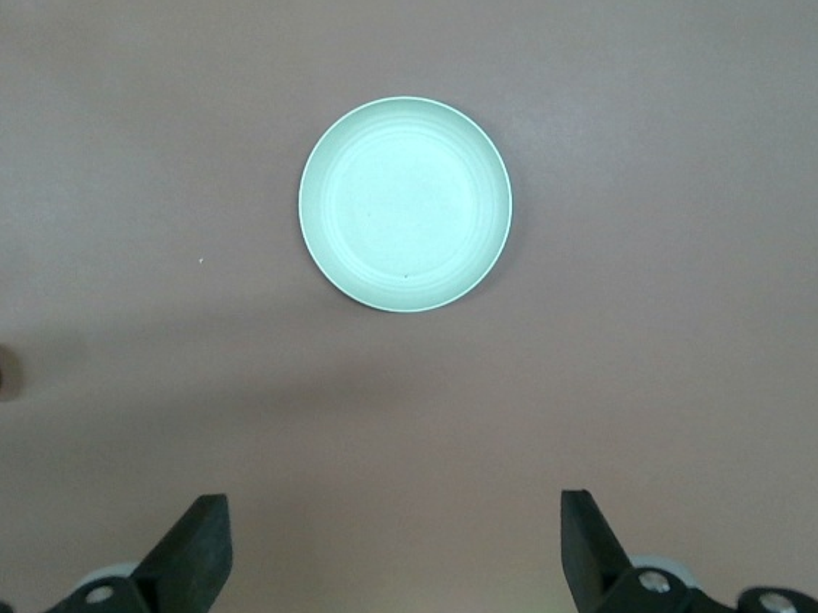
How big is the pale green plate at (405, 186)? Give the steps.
Physical span ≈ 22.4 cm
Edge pixels: (405, 97), (405, 310)
Apparent span = 310 - 97 = 213 px
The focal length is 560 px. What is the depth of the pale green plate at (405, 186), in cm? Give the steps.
Depth = focal length * physical span / apparent span = 560 * 22.4 / 213 = 58.9 cm
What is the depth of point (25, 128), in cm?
59.2
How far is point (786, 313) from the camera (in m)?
0.638
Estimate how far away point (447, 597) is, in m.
0.688
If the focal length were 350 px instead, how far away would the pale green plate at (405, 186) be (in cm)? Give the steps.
Depth = focal length * physical span / apparent span = 350 * 22.4 / 213 = 36.8 cm
